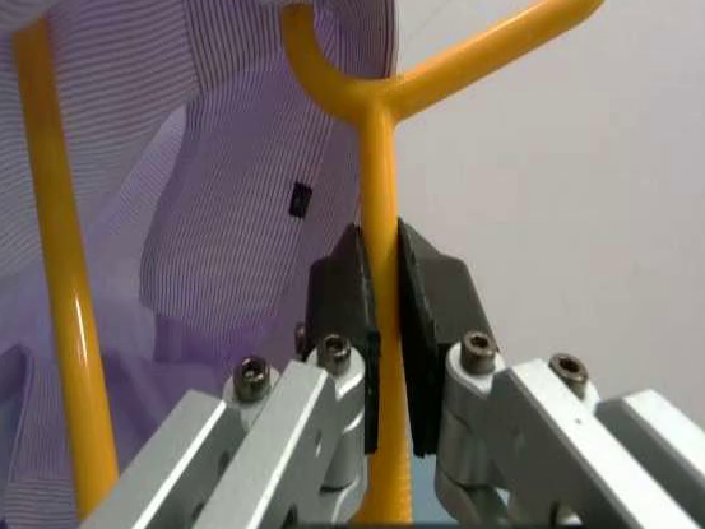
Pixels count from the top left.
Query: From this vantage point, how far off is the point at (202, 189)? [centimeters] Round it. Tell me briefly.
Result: In this image, the depth of the point at (202, 189) is roughly 19 cm.
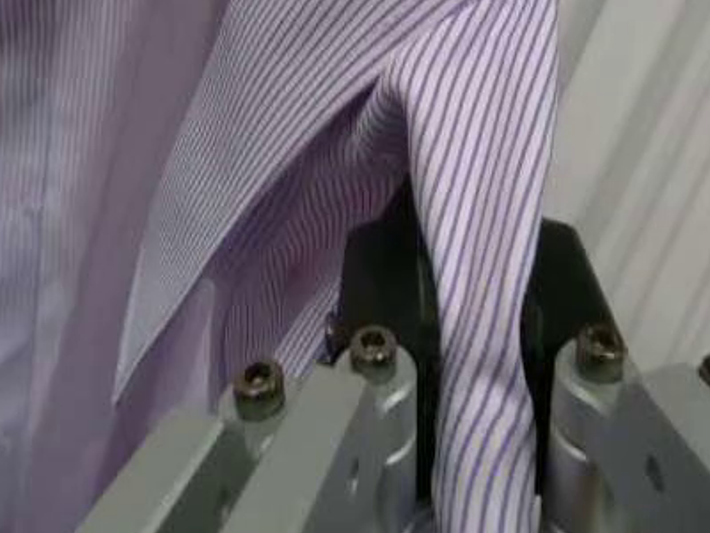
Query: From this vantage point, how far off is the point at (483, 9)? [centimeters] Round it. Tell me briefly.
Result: In this image, the depth of the point at (483, 9) is roughly 11 cm.
